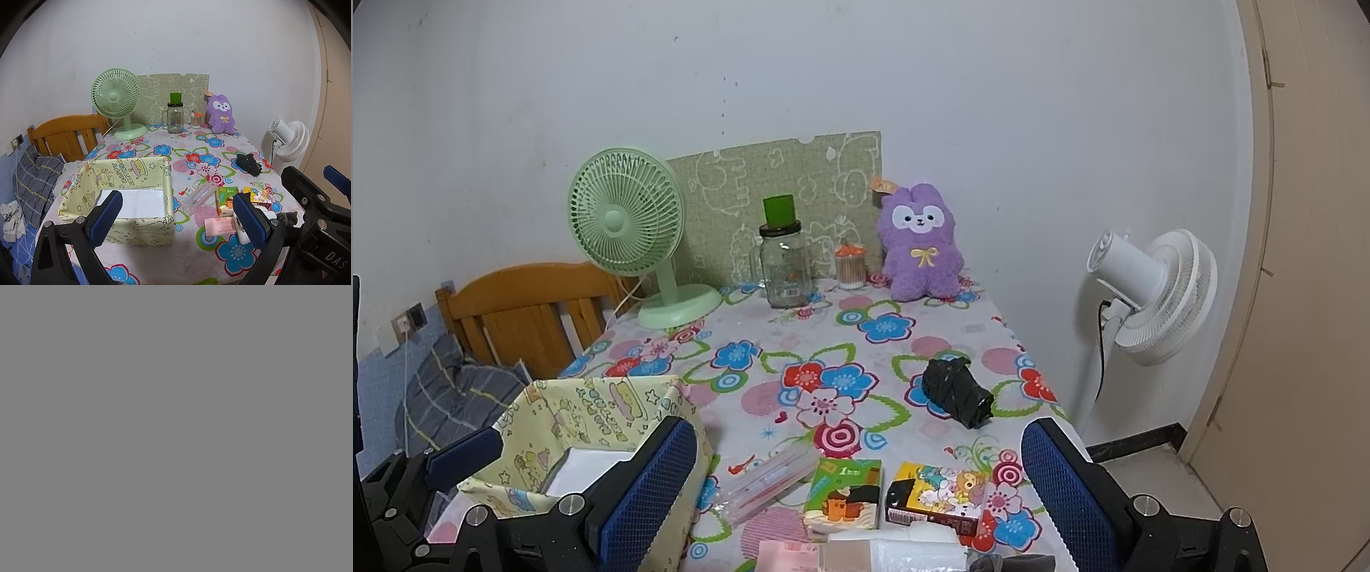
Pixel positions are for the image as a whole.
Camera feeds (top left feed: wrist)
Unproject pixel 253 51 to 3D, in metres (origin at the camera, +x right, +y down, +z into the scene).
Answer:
(0.445, -0.600, 0.525)

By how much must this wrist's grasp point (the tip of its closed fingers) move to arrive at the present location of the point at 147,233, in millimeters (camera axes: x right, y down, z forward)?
(-44, 85, 43)

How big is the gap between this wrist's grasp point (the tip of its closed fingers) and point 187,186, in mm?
222

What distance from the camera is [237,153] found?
1.581 feet

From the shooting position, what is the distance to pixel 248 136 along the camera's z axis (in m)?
0.817

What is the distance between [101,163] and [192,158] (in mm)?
288

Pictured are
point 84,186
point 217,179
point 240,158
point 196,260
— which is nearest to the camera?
point 196,260

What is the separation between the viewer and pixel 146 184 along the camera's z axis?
311mm

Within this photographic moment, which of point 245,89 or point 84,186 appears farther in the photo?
point 245,89

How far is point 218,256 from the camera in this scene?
0.182 meters

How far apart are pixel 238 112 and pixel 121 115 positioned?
2.136 feet

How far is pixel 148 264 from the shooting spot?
0.172 meters

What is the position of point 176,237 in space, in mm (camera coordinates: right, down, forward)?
(-1, 161, 224)

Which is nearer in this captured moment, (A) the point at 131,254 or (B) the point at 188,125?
(A) the point at 131,254

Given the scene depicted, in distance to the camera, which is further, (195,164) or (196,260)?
(195,164)

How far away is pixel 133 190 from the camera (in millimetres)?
314

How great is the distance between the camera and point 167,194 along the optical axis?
19.9cm

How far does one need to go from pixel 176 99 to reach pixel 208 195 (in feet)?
1.447

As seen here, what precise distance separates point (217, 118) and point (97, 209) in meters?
0.629

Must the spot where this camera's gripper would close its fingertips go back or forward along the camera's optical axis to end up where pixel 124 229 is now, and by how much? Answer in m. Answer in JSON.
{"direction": "forward", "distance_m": 0.032}

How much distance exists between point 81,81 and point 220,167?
2.881ft

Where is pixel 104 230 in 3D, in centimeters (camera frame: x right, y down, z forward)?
(-4.9, 5.2, 7.1)

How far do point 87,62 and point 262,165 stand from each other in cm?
101.1

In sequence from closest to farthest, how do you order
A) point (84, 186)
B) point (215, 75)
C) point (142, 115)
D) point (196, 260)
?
point (196, 260), point (84, 186), point (215, 75), point (142, 115)

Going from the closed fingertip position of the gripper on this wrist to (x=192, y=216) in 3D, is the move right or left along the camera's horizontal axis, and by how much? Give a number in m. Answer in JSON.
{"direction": "right", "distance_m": 0.034}

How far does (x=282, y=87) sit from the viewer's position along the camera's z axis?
2.056 ft

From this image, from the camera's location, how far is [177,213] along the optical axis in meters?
0.274
